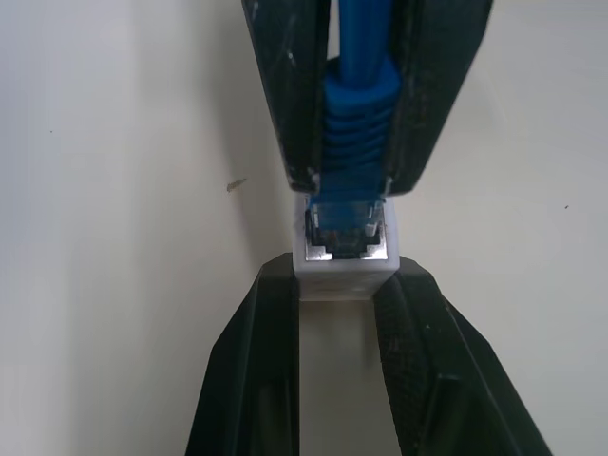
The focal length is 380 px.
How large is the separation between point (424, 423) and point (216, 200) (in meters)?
0.096

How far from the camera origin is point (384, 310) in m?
0.085

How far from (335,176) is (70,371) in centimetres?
10.7

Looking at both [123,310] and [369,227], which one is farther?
[123,310]

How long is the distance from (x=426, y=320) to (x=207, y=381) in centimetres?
3.9

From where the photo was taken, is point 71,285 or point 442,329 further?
point 71,285

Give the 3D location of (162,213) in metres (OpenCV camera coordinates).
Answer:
(-0.049, -0.006, 0.130)

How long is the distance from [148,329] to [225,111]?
85 mm

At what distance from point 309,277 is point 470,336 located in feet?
0.108

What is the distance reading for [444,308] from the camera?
0.069 meters

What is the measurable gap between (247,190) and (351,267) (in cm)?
6.7

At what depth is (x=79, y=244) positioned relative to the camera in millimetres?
128

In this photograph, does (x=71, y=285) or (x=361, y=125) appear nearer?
(x=361, y=125)

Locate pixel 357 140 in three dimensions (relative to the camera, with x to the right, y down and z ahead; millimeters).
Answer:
(8, -13, 56)

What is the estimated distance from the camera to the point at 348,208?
2.63 inches

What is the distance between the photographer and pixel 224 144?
5.49 inches

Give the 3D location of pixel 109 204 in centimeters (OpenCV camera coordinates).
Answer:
(-6.9, -0.9, 13.3)

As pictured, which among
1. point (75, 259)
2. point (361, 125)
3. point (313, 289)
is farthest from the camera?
point (75, 259)

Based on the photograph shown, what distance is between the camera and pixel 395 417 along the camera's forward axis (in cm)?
7.2

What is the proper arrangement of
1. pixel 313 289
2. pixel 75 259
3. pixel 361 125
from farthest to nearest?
1. pixel 75 259
2. pixel 313 289
3. pixel 361 125

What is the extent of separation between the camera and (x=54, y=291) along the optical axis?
12.2cm

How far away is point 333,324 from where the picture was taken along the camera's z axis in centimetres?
10.4

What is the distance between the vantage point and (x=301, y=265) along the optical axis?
0.075m
